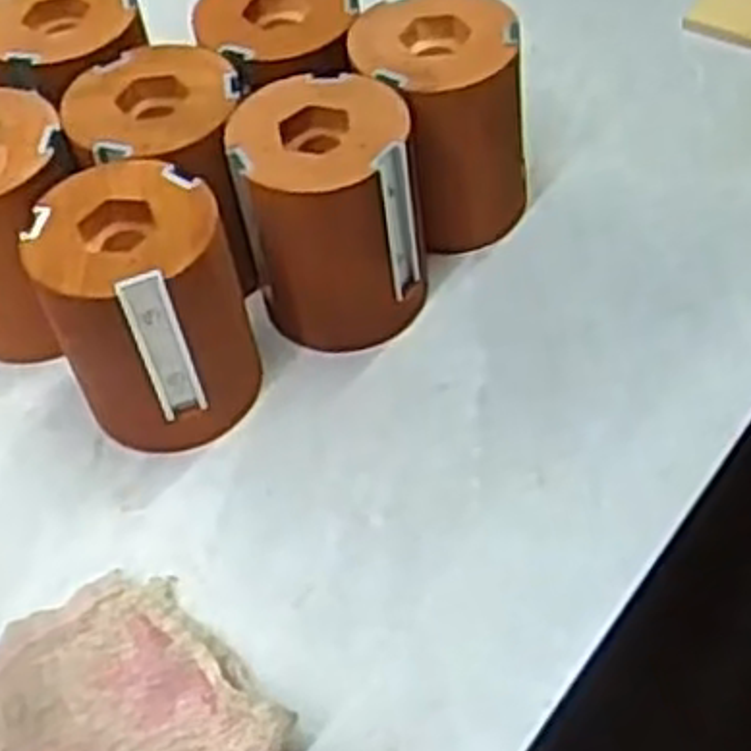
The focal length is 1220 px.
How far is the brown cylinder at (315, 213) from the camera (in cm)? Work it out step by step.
Opposite edges: (327, 77), (325, 352)
Actual size ≈ 12.5 cm
Size in the image = √((327 - 325)² + (352 - 77)²) = 275 px
Distance from the camera = focal length · actual size / size in the image = 1220 · 12.5 / 275 = 55.5 cm
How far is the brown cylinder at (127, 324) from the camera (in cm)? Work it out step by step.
Opposite edges: (97, 165), (191, 449)
Actual size ≈ 12.8 cm
Size in the image = √((191 - 97)² + (449 - 165)²) = 299 px
Distance from the camera = focal length · actual size / size in the image = 1220 · 12.8 / 299 = 52.2 cm
